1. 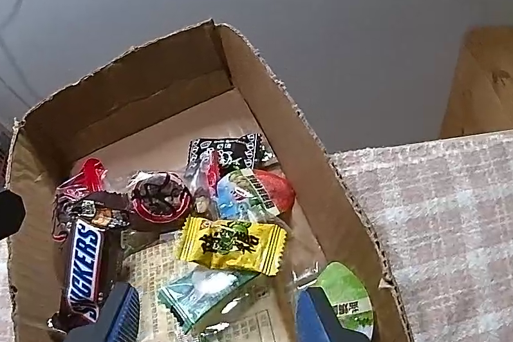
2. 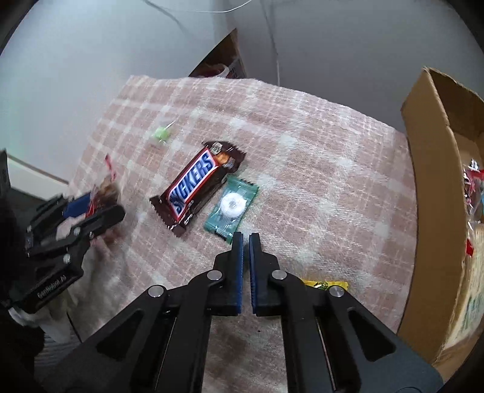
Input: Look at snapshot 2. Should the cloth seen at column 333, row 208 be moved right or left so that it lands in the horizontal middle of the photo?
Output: left
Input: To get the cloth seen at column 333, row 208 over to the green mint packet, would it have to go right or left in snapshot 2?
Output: left
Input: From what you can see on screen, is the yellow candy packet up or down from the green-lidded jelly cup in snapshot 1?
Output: up
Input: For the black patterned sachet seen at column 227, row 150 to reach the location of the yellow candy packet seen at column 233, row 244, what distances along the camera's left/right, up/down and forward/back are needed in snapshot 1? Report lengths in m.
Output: right 0.000, down 0.050 and back 0.076
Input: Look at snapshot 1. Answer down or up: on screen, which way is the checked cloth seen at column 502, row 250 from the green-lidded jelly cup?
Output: up
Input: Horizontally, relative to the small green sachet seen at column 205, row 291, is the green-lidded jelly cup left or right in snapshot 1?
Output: right
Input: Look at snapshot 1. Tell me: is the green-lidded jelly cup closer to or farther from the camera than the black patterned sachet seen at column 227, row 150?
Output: closer
